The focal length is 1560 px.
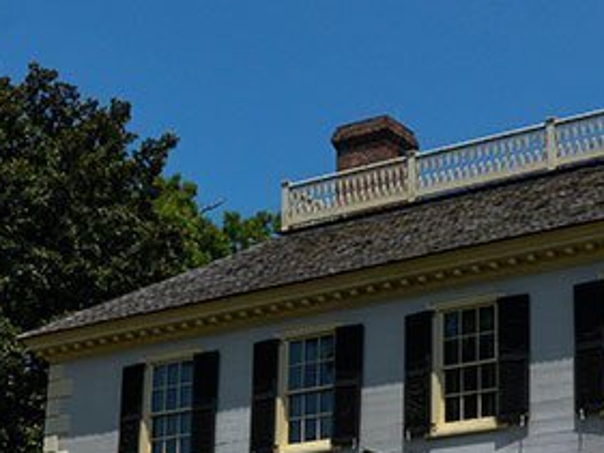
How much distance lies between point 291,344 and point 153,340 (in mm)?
2748

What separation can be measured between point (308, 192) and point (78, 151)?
7.77 m

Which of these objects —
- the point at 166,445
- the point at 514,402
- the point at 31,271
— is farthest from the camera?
the point at 31,271

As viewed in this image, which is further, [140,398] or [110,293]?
[110,293]

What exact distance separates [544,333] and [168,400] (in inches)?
273

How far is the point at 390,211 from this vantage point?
1068 inches

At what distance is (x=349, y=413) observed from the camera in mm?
23109

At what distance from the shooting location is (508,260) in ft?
72.2

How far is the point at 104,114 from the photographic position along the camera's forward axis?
116ft

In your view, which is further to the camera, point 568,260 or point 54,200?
point 54,200

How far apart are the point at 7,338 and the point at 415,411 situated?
38.8 feet

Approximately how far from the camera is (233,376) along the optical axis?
81.1ft

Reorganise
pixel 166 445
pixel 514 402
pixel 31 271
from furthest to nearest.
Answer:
pixel 31 271 → pixel 166 445 → pixel 514 402

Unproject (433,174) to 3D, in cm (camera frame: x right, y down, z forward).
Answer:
(225, -88, 2686)

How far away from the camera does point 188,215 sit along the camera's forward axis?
1671 inches

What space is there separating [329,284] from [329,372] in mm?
1349

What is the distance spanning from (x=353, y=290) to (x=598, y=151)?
4.71m

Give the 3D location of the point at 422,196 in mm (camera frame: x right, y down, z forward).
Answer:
(2060, -509, 26810)

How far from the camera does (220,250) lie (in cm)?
4305

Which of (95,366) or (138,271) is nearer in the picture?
(95,366)

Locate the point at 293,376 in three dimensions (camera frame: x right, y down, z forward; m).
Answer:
(-0.13, 2.33, 24.11)

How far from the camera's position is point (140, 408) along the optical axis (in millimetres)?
25655

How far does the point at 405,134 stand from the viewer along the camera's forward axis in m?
30.6
